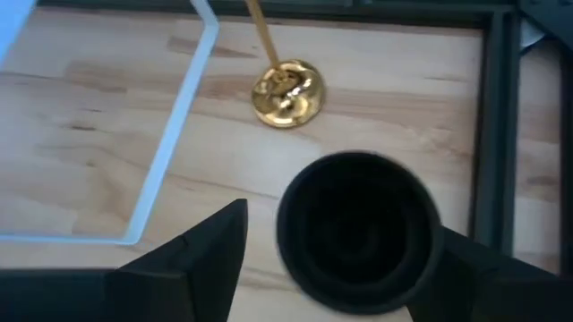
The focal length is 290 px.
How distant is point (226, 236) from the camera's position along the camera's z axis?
0.255ft

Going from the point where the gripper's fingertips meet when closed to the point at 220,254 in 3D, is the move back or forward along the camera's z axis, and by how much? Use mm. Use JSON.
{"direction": "back", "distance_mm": 35}

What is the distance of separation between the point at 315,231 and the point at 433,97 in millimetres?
216

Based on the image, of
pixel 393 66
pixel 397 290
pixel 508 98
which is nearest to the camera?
pixel 397 290

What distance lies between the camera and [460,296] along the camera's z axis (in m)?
0.06

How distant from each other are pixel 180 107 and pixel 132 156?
65 mm

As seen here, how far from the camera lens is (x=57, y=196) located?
0.28m

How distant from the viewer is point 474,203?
210 mm

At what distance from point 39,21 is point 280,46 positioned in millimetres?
318

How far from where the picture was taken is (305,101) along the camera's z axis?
0.25 meters

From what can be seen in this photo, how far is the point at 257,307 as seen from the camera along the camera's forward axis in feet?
0.72

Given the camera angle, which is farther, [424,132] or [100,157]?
[100,157]

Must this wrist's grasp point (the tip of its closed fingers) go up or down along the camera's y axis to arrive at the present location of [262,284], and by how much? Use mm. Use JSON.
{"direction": "down", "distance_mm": 76}

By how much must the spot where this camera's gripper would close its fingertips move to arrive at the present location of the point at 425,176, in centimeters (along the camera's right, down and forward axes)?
(9.8, -0.7, 11.6)

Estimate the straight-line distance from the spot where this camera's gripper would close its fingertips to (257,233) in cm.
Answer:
13.7

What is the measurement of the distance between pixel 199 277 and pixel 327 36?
0.27 metres

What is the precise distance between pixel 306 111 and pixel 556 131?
0.19m

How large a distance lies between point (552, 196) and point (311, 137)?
0.585 feet

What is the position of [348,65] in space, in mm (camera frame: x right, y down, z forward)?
(56, -88, 264)

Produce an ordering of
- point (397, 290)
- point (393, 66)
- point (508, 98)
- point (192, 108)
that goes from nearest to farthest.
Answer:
1. point (397, 290)
2. point (508, 98)
3. point (393, 66)
4. point (192, 108)

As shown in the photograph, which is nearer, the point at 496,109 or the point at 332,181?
the point at 332,181

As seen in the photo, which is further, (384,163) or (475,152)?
(475,152)

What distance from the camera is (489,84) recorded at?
22.3 centimetres

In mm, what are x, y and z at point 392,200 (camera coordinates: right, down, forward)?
(25, 9, 68)

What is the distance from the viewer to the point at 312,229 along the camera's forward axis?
0.239 ft

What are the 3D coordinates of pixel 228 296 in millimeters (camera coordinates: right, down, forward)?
(-16, 38, 82)

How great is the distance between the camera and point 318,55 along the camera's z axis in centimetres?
27.3
